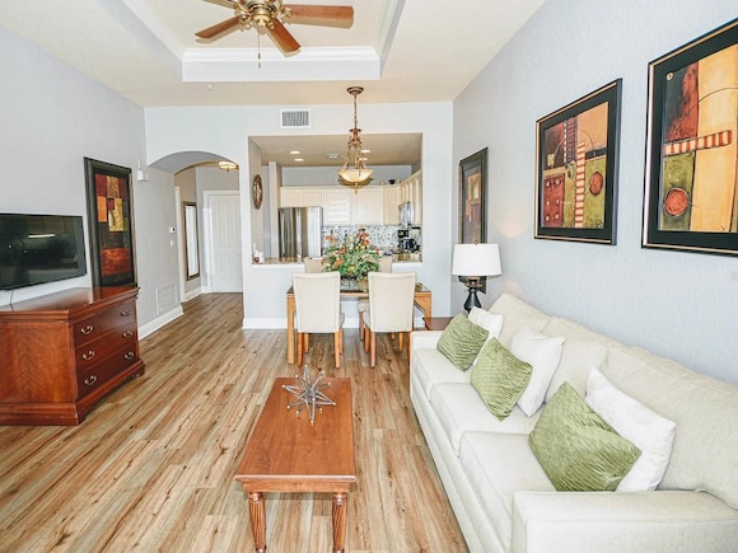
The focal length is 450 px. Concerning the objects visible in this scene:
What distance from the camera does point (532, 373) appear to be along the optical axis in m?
2.24

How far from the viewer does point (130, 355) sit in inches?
165

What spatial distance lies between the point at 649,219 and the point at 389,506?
187cm

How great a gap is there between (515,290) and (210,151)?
14.2 feet

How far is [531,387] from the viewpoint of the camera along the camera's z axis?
2.25 metres

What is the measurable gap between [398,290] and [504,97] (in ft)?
6.50

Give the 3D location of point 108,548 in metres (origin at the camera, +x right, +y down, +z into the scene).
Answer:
(-1.17, 1.23, 2.06)

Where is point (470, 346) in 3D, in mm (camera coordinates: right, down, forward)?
(659, 455, 2944)

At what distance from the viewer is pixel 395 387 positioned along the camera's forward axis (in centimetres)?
401

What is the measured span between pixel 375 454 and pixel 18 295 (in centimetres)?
305

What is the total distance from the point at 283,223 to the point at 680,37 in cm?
725

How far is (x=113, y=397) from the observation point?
384 cm

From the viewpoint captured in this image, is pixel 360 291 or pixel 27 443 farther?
pixel 360 291

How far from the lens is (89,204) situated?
4.59 metres

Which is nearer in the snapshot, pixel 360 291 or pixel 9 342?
pixel 9 342

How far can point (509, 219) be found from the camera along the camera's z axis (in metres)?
3.77

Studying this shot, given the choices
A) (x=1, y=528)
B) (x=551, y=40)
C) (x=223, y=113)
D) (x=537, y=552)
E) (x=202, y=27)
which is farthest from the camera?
(x=223, y=113)

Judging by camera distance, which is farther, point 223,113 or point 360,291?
point 223,113

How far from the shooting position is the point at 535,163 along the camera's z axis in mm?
3207

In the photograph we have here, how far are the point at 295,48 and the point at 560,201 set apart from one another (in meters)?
2.26

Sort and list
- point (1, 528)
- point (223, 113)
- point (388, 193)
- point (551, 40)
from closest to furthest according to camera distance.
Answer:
point (1, 528)
point (551, 40)
point (223, 113)
point (388, 193)

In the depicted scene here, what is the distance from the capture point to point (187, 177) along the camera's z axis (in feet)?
29.2

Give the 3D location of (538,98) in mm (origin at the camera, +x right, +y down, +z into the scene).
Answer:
(1180, -1236, 3134)
